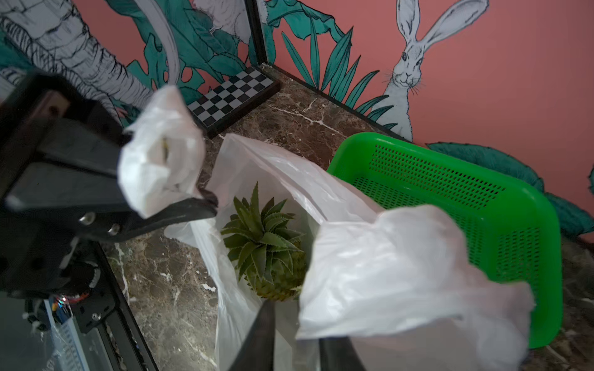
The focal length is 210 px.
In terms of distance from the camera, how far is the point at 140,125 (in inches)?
2.97

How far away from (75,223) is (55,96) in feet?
0.21

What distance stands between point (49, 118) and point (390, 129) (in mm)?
667

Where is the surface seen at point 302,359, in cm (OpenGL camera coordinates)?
(0.2, -5.1, -6.5)

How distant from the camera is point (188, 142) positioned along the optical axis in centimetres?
8.2

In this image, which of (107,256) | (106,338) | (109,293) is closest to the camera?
(106,338)

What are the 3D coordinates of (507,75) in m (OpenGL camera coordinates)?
(0.374, 0.182, -0.383)

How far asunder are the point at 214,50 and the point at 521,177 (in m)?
0.88

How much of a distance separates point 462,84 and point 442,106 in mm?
58

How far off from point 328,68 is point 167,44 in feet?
1.51

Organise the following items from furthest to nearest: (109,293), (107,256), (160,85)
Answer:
(160,85), (107,256), (109,293)

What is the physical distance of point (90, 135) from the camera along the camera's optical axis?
102mm

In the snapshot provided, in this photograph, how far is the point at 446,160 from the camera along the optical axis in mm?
416

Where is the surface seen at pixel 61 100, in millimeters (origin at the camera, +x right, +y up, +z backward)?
(-129, 43, -114)

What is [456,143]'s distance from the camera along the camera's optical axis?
51.8 cm

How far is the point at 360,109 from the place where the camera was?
656 mm

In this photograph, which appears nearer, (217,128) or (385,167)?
(385,167)

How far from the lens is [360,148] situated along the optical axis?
47.9 centimetres

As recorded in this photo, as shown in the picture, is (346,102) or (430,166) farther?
(346,102)

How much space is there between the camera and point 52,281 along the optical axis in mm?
116

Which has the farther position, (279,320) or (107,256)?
(107,256)

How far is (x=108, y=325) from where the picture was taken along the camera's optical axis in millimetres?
405
